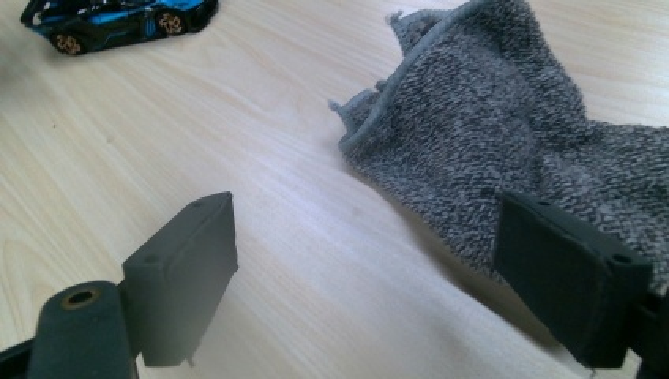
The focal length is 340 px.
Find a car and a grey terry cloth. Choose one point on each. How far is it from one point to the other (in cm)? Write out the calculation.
Car: at (84, 26), depth: about 27.0 cm
Grey terry cloth: at (470, 128), depth: about 14.2 cm
Difference in the image plane: about 27.6 cm
Depth difference = 27.0 - 14.2 = 12.8 cm
Distance = sqrt(difference in the image plane^2 + depth difference^2) = sqrt(27.6^2 + 12.8^2) = 30.4 cm
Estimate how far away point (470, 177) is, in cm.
13.7
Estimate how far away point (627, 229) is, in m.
0.111
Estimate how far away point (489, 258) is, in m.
0.129
